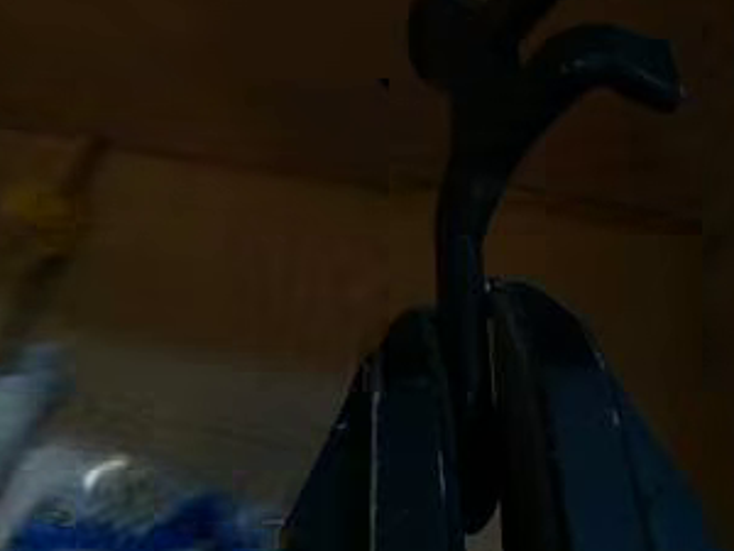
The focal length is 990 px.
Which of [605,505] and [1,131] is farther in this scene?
[1,131]

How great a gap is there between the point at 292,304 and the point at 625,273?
0.145 m

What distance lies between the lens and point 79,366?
0.414 meters

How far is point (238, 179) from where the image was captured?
46.6 cm

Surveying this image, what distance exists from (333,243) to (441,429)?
1.198 ft

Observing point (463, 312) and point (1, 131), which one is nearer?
point (463, 312)

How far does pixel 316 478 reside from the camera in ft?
0.271

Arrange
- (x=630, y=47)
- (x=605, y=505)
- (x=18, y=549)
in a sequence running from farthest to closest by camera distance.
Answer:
(x=18, y=549)
(x=630, y=47)
(x=605, y=505)

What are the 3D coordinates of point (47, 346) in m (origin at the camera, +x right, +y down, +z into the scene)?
(-0.131, 0.028, 0.418)

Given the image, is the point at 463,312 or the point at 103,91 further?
the point at 103,91

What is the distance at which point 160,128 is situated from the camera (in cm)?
45.8

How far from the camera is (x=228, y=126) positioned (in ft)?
1.466

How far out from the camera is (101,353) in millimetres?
418

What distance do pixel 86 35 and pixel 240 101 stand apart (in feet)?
0.231

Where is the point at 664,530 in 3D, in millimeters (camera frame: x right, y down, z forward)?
(22, 19, 75)

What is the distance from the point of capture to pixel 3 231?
0.450 m

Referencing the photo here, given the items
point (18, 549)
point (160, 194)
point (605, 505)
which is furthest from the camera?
point (160, 194)

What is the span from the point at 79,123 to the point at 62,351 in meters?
0.113

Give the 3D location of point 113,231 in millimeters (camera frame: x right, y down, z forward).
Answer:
(-113, -20, 451)

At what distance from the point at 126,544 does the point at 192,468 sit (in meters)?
0.036

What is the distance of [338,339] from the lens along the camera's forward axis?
42.1 centimetres

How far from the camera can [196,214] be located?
1.496ft

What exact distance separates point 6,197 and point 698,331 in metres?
0.312
